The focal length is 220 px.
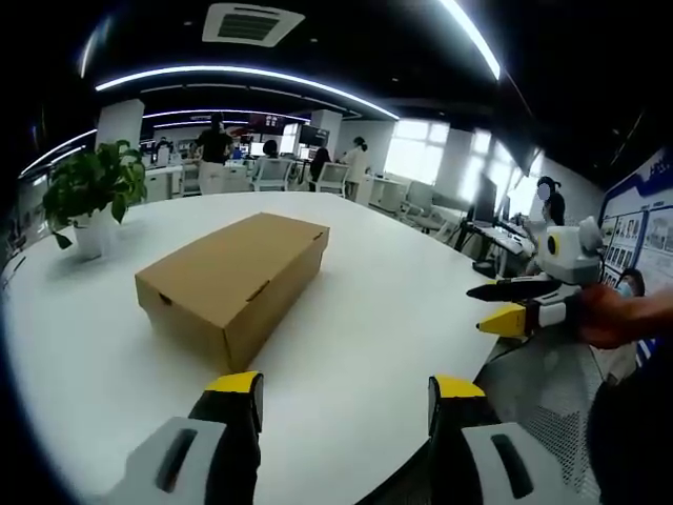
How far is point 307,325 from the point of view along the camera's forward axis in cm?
30.5

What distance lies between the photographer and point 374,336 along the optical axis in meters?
0.313

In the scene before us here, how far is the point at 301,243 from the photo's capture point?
0.322 metres

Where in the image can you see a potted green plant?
(94, 195)

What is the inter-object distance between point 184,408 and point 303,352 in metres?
0.163

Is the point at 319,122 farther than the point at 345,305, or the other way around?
the point at 319,122

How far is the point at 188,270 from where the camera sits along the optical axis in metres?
0.205

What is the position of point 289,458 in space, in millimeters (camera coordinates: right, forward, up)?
(-51, 142, -165)

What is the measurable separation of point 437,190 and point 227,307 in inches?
176.56

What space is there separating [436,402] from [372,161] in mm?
5466

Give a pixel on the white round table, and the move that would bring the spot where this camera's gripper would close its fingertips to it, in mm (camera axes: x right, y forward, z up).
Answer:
[379,316], offset (55, 232, -20)

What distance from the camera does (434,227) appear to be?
269.6 centimetres

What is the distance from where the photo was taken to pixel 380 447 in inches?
6.55

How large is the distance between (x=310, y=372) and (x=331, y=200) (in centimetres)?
101.9

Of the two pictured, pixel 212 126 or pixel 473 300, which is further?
pixel 212 126

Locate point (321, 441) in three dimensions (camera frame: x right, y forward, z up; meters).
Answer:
(-0.024, 0.165, -0.159)

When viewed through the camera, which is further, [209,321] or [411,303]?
[411,303]

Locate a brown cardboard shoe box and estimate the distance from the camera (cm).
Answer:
(236,276), 21.8 cm

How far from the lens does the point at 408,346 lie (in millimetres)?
305

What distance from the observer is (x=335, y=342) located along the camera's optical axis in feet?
0.947
